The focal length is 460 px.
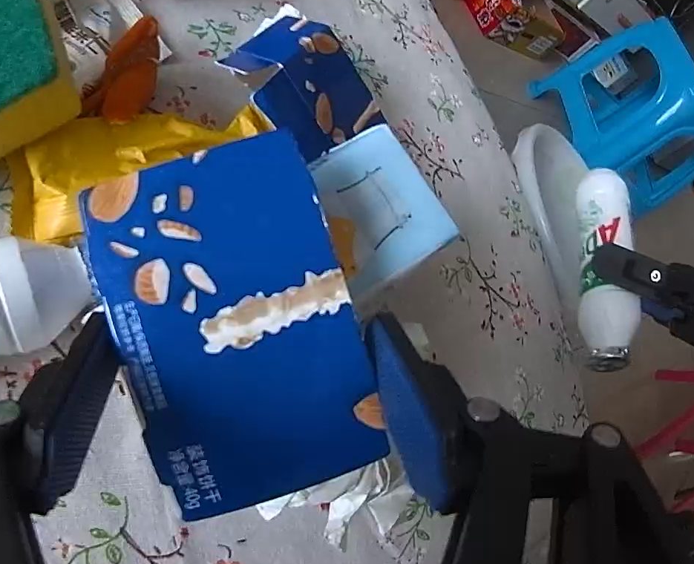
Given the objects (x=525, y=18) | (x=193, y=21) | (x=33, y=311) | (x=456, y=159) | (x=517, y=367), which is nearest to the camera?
(x=33, y=311)

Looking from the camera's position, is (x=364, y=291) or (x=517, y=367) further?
(x=517, y=367)

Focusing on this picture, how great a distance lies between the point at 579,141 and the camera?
0.938 meters

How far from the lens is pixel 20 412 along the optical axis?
0.066 metres

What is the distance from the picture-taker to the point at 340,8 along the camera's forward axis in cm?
26.9

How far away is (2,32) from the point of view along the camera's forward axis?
0.095 metres

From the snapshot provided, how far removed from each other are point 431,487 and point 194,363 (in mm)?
59

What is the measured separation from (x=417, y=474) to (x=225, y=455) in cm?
4.6

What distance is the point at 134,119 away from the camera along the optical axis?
0.151 metres

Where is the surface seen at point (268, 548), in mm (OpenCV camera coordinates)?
(-24, 106, 156)

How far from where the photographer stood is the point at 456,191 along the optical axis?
0.884 feet

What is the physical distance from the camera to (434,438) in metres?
0.079

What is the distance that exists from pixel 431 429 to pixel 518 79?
1224 mm

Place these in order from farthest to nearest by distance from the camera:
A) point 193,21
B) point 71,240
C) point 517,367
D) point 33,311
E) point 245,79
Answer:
point 517,367, point 193,21, point 245,79, point 71,240, point 33,311

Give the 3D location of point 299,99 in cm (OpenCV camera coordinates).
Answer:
(-1.8, -7.3, 17.3)

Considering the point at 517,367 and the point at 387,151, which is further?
the point at 517,367

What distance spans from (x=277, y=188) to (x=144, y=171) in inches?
1.29

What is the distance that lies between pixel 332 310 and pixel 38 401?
6.9 centimetres

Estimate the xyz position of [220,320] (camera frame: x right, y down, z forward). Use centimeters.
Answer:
(-2.9, 0.9, 10.3)

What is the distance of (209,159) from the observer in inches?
4.08

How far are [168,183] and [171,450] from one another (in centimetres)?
6.5

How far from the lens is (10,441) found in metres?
0.061

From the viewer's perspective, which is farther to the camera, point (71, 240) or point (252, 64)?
point (252, 64)
